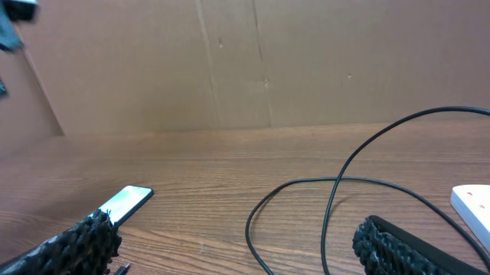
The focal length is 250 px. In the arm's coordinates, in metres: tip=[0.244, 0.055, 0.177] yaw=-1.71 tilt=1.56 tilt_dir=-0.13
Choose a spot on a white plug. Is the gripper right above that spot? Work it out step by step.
White plug: pixel (470, 195)
Where the gripper would land: below the image
Offset right in the image ≈ 0.244 m
Offset up in the image ≈ 0.164 m
Image right, in the arm's axes = (cos(yaw), sin(yaw)) = (cos(-1.71), sin(-1.71)) = (-0.139, -0.990)
Image up, in the arm's axes = (-sin(yaw), cos(yaw)) = (0.990, -0.139)
Move = offset right · image right + offset up · image up = 0.244 · (-0.139, -0.990) + 0.164 · (0.990, -0.139) = (0.128, -0.264) m
Target = tip + move = (0.244, 0.055) + (0.128, -0.264) = (0.372, -0.209) m
Length of the move = √(0.128² + (-0.264)²) = 0.293 m
Lined up (within 0.02 m)? 0.293 ≥ 0.02, so no
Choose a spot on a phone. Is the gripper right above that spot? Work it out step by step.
Phone: pixel (126, 202)
Where the gripper would land: below the image
Offset right in the image ≈ -0.248 m
Offset up in the image ≈ 0.280 m
Image right, in the arm's axes = (cos(yaw), sin(yaw)) = (cos(-1.71), sin(-1.71)) = (-0.139, -0.990)
Image up, in the arm's axes = (-sin(yaw), cos(yaw)) = (0.990, -0.139)
Move = offset right · image right + offset up · image up = -0.248 · (-0.139, -0.990) + 0.280 · (0.990, -0.139) = (0.312, 0.207) m
Target = tip + move = (0.244, 0.055) + (0.312, 0.207) = (0.556, 0.262) m
Length of the move = √(0.312² + 0.207²) = 0.374 m
Lined up (within 0.02 m)? 0.374 ≥ 0.02, so no
